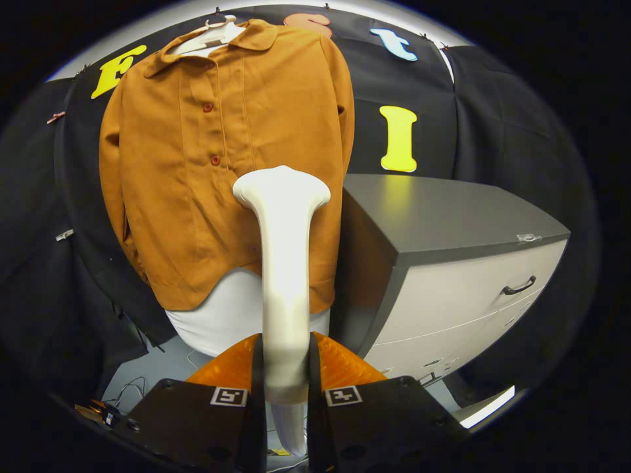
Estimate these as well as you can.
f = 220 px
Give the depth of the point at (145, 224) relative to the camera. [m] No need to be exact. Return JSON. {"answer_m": 0.26}
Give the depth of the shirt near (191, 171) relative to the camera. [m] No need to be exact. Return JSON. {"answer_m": 0.26}
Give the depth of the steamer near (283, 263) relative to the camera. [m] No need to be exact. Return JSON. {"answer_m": 0.13}
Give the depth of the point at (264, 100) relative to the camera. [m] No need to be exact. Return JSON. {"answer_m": 0.23}
